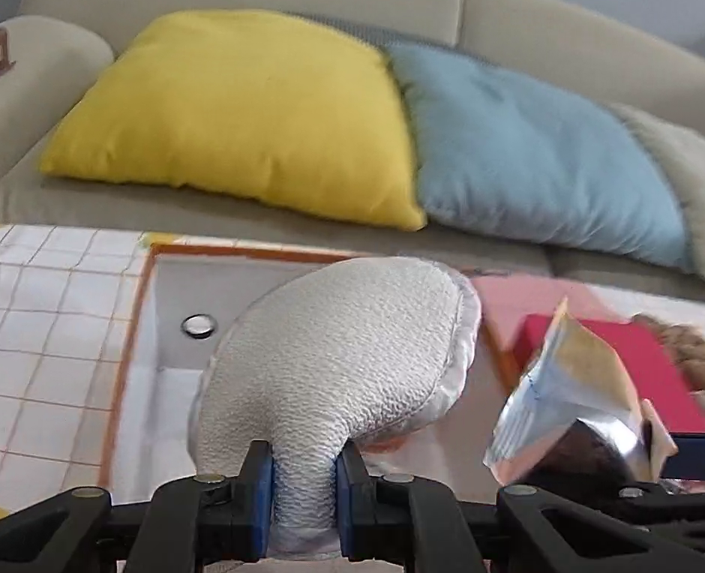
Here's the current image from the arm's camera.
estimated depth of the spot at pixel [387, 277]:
17.9 cm
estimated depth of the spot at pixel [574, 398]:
15.5 cm
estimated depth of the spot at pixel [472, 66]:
80.9 cm
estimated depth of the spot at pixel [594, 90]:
120.4 cm
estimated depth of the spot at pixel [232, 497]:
10.1 cm
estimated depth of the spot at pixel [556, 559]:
6.8 cm
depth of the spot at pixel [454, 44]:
114.4 cm
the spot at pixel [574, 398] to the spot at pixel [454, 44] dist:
115.2 cm
